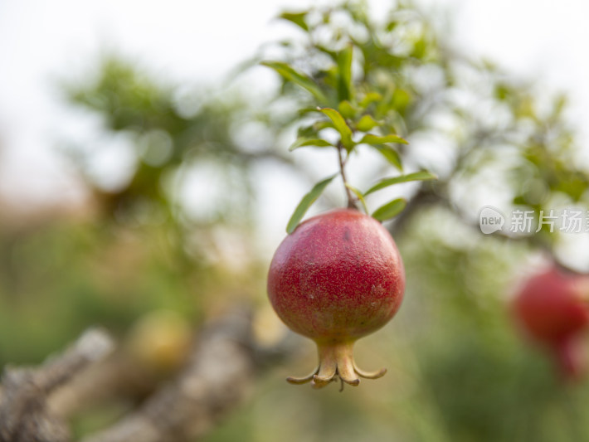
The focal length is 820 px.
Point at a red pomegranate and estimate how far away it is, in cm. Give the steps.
Position in the image: (337, 289)
Opposite edges: (325, 385), (342, 209)
Size in the image = sqrt((342 - 325)^2 + (385 - 209)^2) = 177 px
Actual size ≈ 8.3 cm
Distance from the camera = focal length * actual size / size in the image = 820 * 8.3 / 177 = 38.5 cm
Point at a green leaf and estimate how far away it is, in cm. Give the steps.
Position in the image: (401, 179)
Opposite edges: (364, 192), (432, 173)
Size in the image = sqrt((432 - 364)^2 + (192 - 173)^2) = 71 px
Actual size ≈ 3.6 cm
Distance from the camera = focal length * actual size / size in the image = 820 * 3.6 / 71 = 41.6 cm
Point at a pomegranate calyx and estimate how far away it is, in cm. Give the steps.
Position in the image: (336, 366)
Opposite edges: (286, 379), (385, 368)
Size in the image = sqrt((385 - 286)^2 + (379 - 368)^2) = 100 px
Actual size ≈ 4.8 cm
Distance from the camera = focal length * actual size / size in the image = 820 * 4.8 / 100 = 39.4 cm
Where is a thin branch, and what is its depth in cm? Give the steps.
Position in the image: (343, 177)
Opposite edges: (338, 143), (352, 208)
Size in the image = sqrt((352 - 338)^2 + (208 - 143)^2) = 66 px
Actual size ≈ 3.5 cm
Distance from the camera = focal length * actual size / size in the image = 820 * 3.5 / 66 = 43.5 cm
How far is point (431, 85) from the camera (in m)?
0.620
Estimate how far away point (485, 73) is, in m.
0.619
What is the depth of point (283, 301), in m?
0.388
